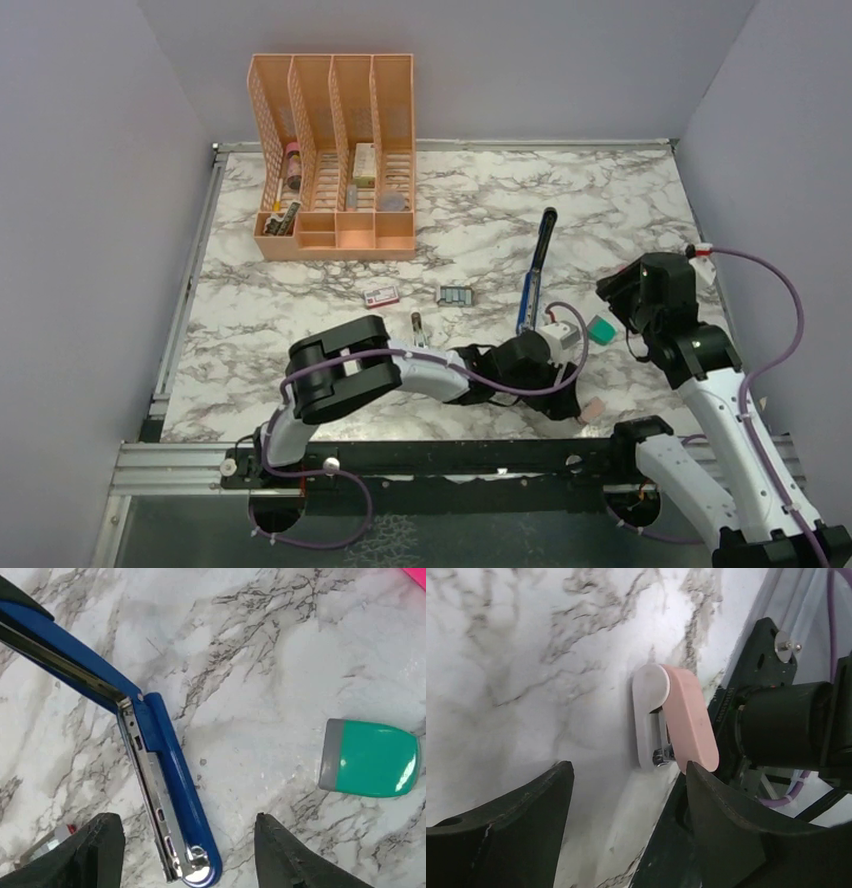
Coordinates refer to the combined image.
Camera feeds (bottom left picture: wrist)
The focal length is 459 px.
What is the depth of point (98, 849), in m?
0.114
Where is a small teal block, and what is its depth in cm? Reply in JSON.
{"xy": [371, 758], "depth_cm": 25.9}
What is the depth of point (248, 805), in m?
0.324
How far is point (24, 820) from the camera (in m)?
0.449
